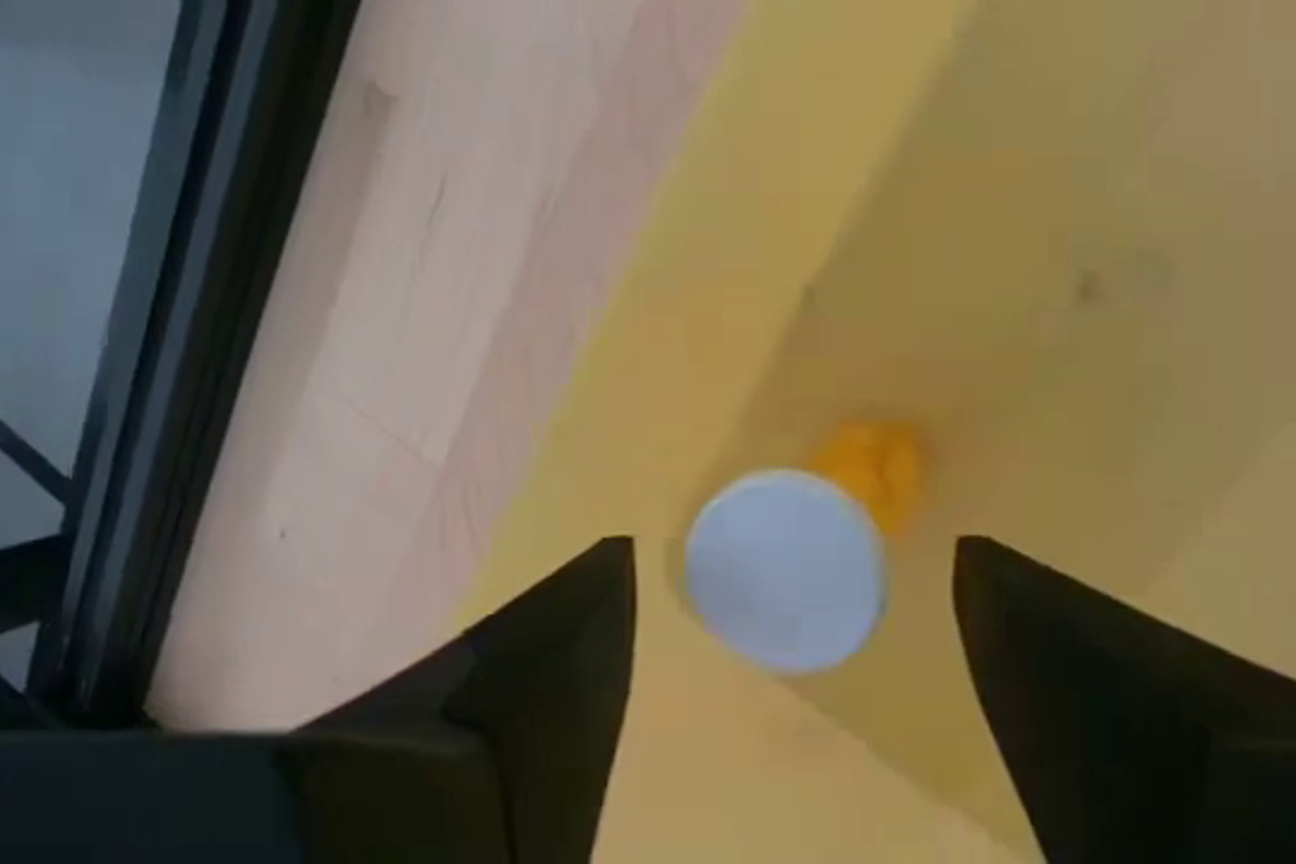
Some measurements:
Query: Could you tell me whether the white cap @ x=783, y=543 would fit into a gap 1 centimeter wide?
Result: No.
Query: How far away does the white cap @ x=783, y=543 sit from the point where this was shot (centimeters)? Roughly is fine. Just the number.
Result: 10
